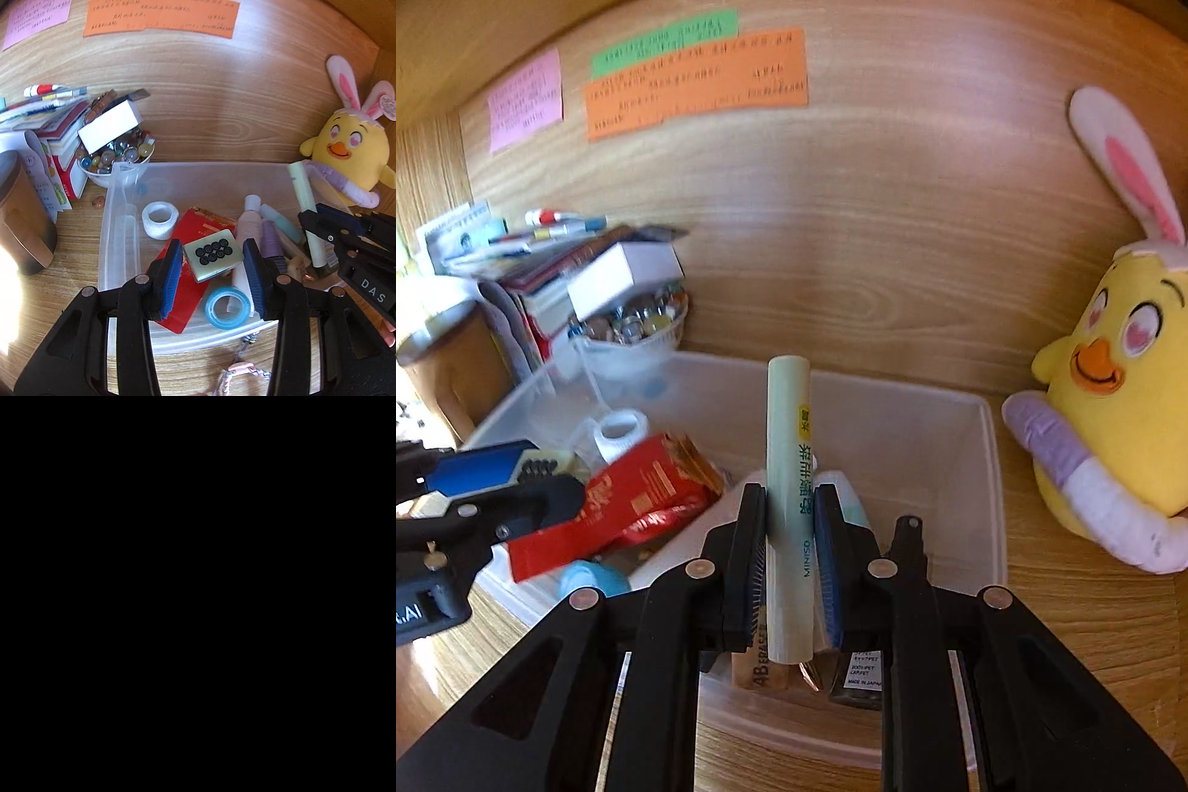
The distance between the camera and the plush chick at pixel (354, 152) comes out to 8.1 inches.
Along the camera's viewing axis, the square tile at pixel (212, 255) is 4.4 inches out.
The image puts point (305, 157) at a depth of 13.6 inches.
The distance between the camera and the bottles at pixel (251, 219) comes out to 8.2 inches.
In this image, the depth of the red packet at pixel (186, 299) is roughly 5.5 inches.
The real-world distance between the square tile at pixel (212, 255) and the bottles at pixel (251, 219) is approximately 4.3 inches.
